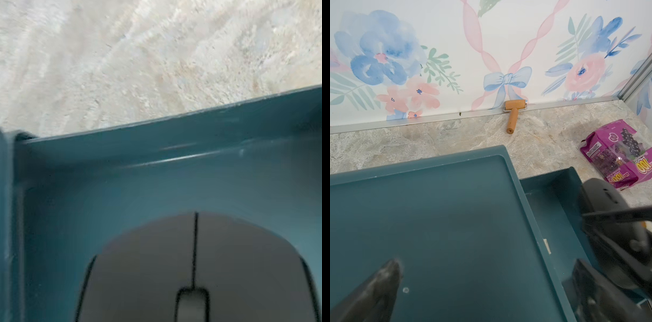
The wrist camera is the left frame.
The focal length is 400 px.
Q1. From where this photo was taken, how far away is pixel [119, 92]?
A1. 35.0 centimeters.

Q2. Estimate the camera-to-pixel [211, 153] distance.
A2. 25.6 centimeters.

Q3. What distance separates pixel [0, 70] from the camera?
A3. 40.4 centimeters.

